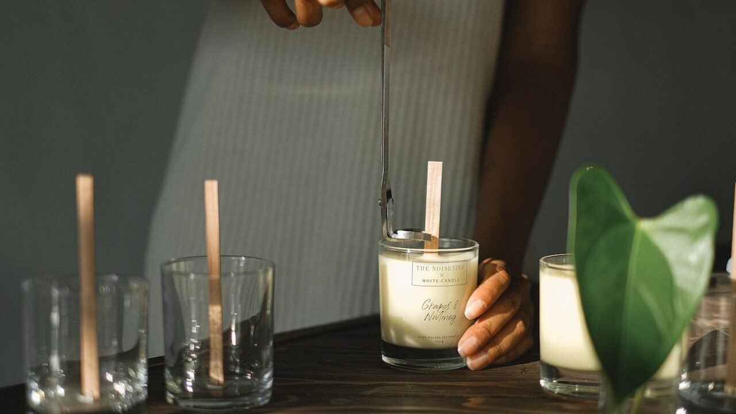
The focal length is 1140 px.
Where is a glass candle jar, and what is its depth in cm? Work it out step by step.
Pixel: (425, 301)
Edges: (417, 368), (441, 237)
Size in the image = √((441 − 417)² + (368 − 237)²) = 133 px
Actual size ≈ 10.2 cm
Distance from the camera = focal length × actual size ÷ size in the image = 1140 × 10.2 ÷ 133 = 87.4 cm
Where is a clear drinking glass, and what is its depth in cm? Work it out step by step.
Pixel: (234, 334)
Edges: (218, 409), (223, 256)
Size in the image = √((223 − 218)² + (409 − 256)²) = 153 px
Actual size ≈ 10.4 cm
Distance from the camera = focal length × actual size ÷ size in the image = 1140 × 10.4 ÷ 153 = 77.5 cm
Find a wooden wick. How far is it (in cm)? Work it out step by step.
Pixel: (87, 287)
Edges: (83, 173), (92, 397)
Size in the image = √((92 − 83)² + (397 − 173)²) = 224 px
Actual size ≈ 13.9 cm
Distance from the camera = focal length × actual size ÷ size in the image = 1140 × 13.9 ÷ 224 = 70.7 cm
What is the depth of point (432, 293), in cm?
85.9
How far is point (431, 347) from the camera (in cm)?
86.6
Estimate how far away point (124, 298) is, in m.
0.730
